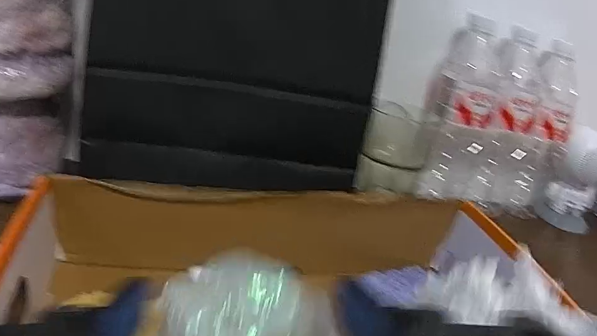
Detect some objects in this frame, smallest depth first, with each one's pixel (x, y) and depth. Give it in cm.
clear plastic bottle: [559, 93]; 46.1 cm
clear plastic bottle: [515, 126]; 46.5 cm
clear plastic bottle: [459, 164]; 49.5 cm

